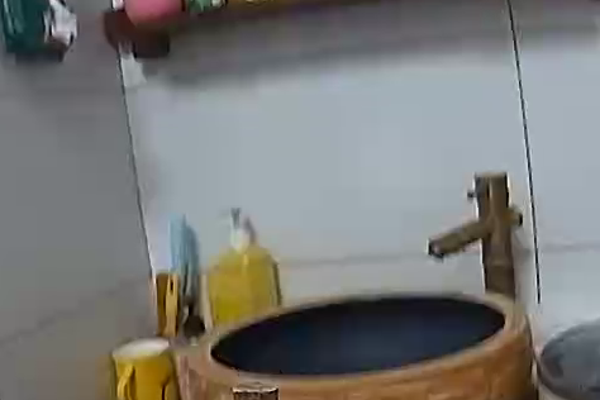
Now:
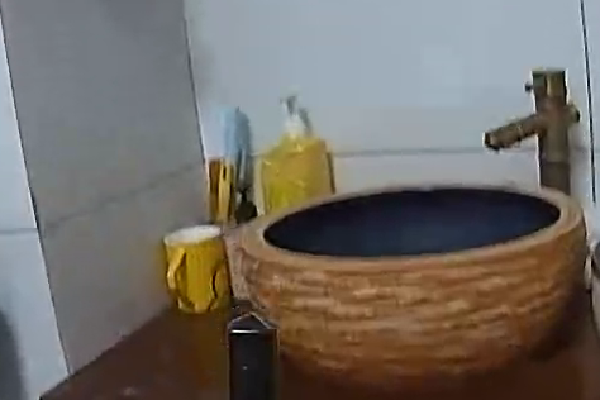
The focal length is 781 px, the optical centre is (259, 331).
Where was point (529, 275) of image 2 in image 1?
[475, 386]
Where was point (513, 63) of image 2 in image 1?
[455, 170]
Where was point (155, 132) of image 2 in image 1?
[102, 246]
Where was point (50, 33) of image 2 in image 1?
out of view
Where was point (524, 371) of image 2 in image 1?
out of view
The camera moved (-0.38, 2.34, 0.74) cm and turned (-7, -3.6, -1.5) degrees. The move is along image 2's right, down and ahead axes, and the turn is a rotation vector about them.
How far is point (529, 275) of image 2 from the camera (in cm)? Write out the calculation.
Match in image 1: (475, 386)
Lens distortion: too large to triangulate
Depth by eye: about 70.5 cm
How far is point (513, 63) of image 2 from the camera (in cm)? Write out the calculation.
Match in image 1: (455, 170)
Lens distortion: too large to triangulate
Depth by eye: about 97.1 cm
